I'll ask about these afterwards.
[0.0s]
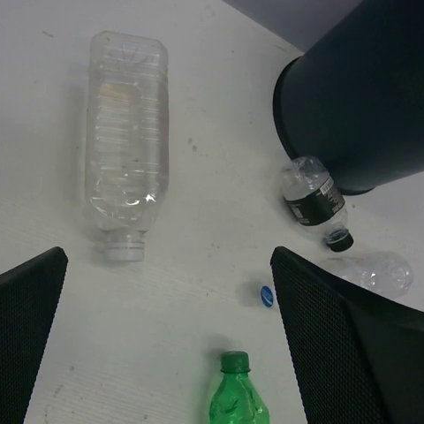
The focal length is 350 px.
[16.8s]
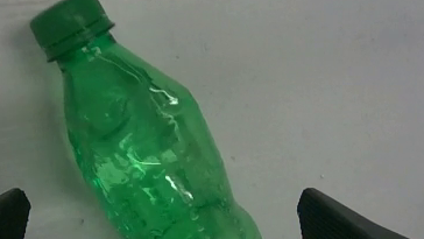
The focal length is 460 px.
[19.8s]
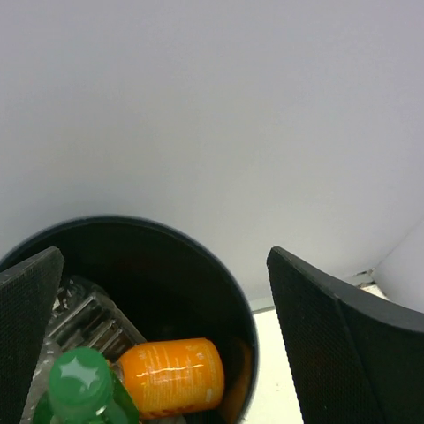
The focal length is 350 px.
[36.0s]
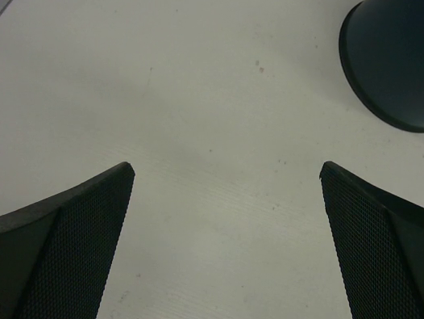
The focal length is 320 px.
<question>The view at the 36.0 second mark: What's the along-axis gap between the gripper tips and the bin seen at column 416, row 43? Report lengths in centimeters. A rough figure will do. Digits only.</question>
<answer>24</answer>
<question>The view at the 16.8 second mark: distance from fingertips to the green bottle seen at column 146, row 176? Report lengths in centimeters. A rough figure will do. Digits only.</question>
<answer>5</answer>
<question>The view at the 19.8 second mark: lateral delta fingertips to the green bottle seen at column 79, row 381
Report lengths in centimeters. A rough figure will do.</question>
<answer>4 to the left</answer>
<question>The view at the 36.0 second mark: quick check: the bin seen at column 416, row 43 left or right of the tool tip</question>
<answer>right</answer>
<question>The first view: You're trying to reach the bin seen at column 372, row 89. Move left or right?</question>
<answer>right</answer>
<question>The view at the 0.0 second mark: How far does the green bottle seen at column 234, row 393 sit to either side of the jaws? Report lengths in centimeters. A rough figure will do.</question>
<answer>6 to the right</answer>
